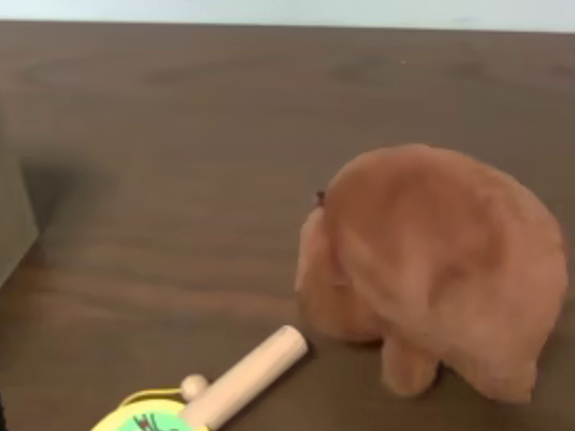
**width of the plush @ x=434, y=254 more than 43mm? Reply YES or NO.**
YES

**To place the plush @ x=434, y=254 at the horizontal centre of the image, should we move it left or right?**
Left

